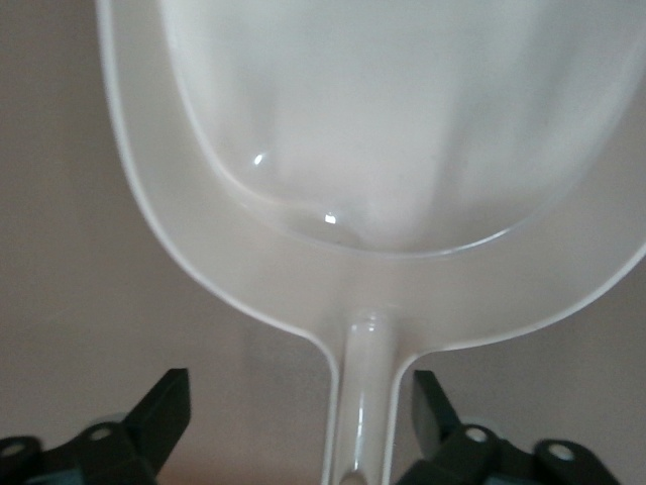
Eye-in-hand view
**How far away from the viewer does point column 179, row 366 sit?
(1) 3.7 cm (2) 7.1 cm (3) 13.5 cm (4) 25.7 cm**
4

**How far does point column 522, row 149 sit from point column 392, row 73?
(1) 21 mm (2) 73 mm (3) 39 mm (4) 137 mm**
2

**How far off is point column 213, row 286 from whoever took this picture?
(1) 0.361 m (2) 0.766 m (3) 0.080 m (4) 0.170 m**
4

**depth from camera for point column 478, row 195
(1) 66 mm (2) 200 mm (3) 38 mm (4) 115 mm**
2

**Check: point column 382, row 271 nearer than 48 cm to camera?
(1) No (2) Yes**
2

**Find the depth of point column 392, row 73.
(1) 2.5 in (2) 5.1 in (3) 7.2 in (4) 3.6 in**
3

